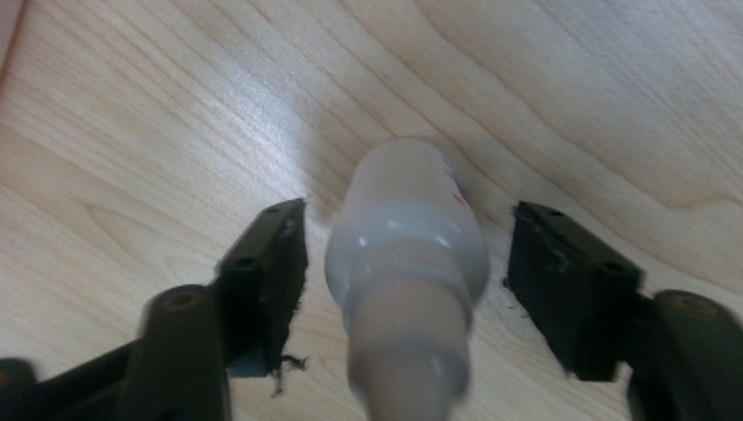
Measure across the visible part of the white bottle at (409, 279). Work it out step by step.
Real size ≈ 2.9 cm
Edge pixels: (328, 279), (486, 279)
Size in pixels = 486 - 328 = 158 px
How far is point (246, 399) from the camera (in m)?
0.157
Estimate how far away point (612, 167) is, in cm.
11.0
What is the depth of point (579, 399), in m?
0.146
